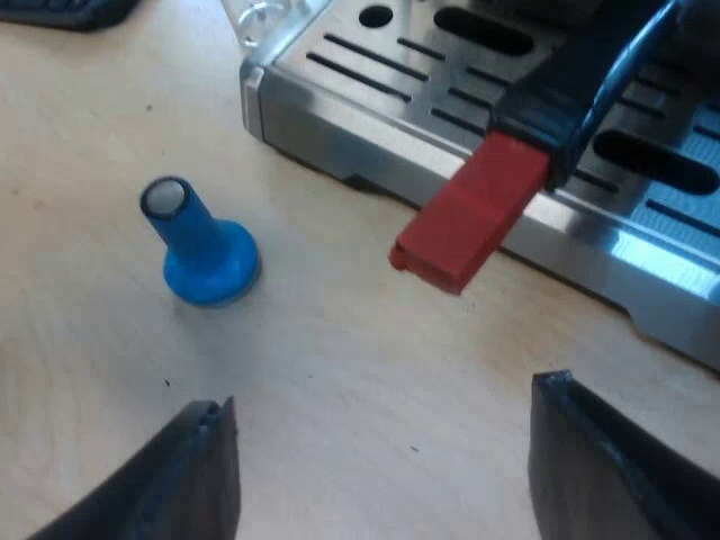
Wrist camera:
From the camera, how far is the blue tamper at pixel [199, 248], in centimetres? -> 33.8 centimetres
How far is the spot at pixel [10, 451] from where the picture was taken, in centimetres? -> 34.5 centimetres
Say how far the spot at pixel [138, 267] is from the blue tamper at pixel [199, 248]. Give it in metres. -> 0.067 metres
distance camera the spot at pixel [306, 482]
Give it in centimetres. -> 31.7 centimetres
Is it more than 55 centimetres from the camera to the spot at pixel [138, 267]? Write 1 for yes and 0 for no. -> 0
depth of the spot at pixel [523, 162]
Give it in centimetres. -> 19.2 centimetres
